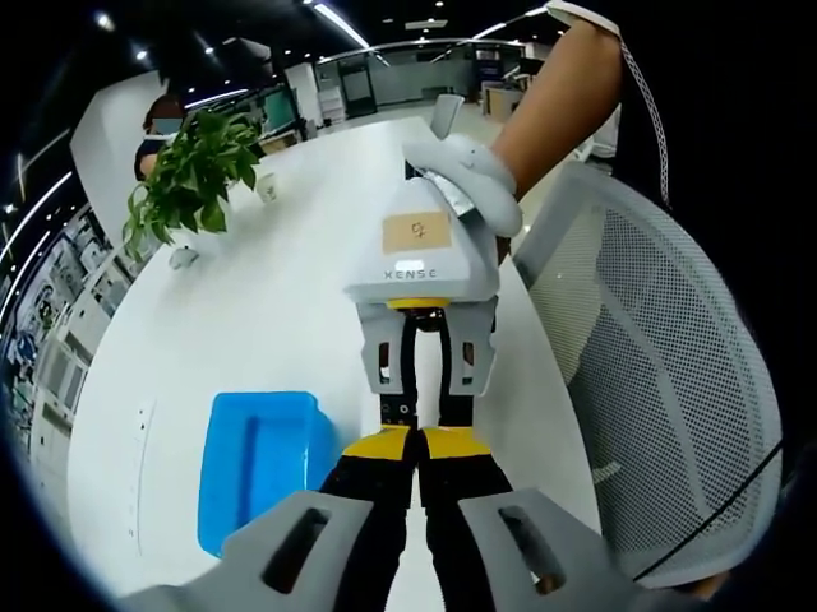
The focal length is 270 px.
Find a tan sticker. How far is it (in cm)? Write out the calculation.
Location: (418, 230)
Edge pixels: (383, 235), (450, 227)
Apparent size = √((450 - 383)² + (235 - 227)²) = 67 px
Physical size ≈ 3.0 cm
Distance = focal length · physical size / apparent size = 270 · 3.0 / 67 = 12.1 cm
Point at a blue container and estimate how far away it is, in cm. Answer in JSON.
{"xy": [271, 446], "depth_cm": 21.7}
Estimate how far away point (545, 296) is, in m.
0.33
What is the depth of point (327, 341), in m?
0.30
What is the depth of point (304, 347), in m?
0.30
